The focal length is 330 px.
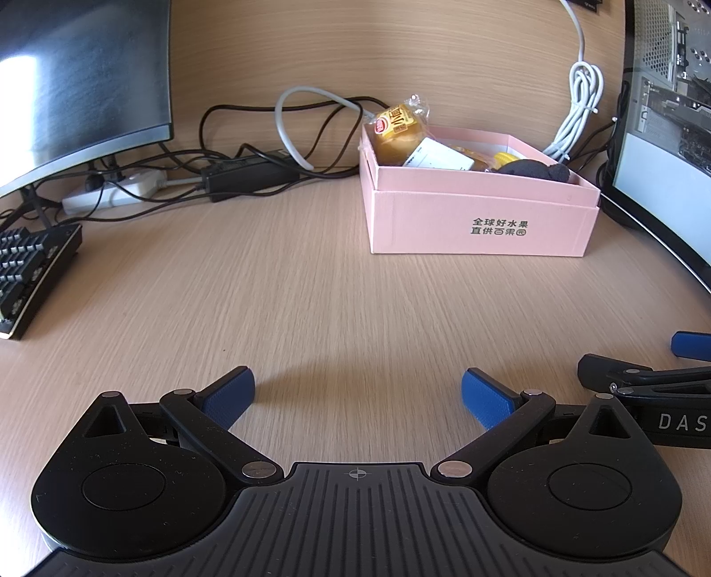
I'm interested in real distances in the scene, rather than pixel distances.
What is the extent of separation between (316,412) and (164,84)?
0.310 m

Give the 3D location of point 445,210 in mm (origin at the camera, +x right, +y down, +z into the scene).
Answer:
(65, -62, 232)

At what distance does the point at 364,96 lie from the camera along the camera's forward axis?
36.7cm

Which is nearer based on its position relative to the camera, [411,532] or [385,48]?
[411,532]

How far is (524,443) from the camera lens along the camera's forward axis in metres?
0.072

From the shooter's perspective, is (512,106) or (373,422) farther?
(512,106)

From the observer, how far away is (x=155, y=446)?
0.201 feet

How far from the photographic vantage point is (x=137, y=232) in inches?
11.73

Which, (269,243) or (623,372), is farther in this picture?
(269,243)

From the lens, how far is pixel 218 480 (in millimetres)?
55

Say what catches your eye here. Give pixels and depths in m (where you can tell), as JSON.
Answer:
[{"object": "power strip", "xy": [111, 191], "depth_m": 0.354}, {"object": "black keyboard", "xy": [31, 271]}, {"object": "white card box", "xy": [438, 156], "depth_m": 0.259}, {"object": "dark plush toy", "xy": [536, 170], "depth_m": 0.245}, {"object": "pink cardboard box", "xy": [482, 222], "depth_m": 0.238}, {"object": "monitor", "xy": [80, 80]}]

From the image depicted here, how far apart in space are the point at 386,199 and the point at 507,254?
0.378 feet

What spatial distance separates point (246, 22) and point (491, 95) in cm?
33.4

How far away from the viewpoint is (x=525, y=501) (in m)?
0.048

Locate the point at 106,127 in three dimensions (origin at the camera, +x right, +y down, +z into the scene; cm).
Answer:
(-26.0, -17.5, 24.0)

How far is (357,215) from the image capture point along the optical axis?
1.020 ft

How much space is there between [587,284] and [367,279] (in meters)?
0.184

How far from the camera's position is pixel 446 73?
1.134 ft
